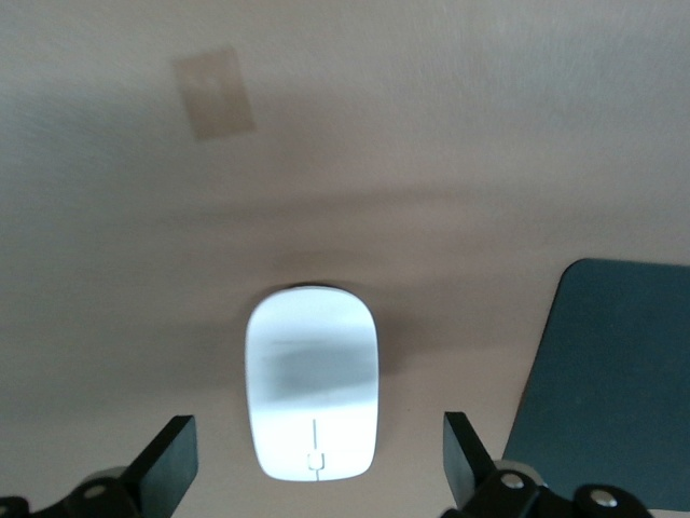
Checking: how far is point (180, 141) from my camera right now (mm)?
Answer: 160
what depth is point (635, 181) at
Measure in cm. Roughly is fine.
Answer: 18
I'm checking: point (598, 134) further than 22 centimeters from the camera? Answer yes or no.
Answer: no
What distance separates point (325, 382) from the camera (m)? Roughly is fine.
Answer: 0.19
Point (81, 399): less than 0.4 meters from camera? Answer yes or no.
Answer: yes
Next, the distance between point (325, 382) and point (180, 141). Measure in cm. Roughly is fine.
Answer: 12
